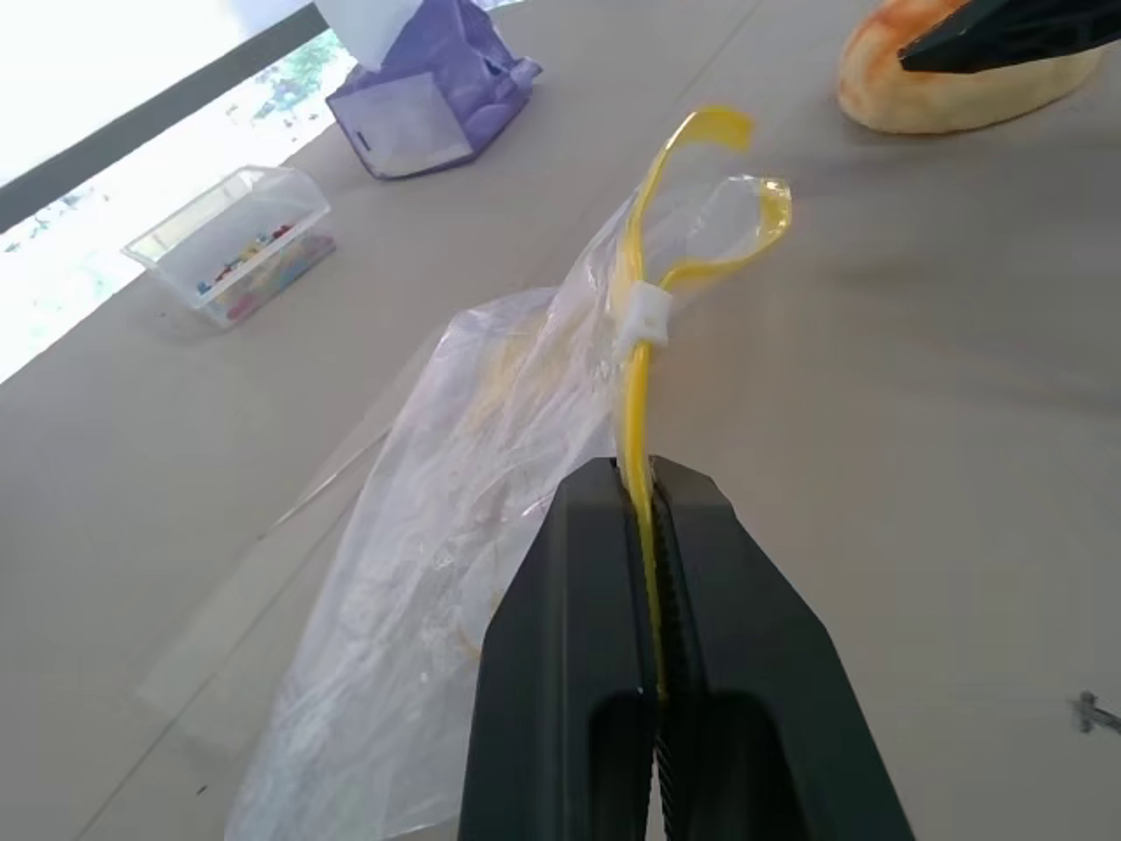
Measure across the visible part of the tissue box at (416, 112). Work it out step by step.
True size ≈ 12.8 cm
Edge pixels: (364, 165), (498, 31)
Size in pixels = √((498 − 364)² + (165 − 31)²) = 190 px
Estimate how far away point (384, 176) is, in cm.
47.7
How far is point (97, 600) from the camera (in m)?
0.261
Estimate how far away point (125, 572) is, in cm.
26.7
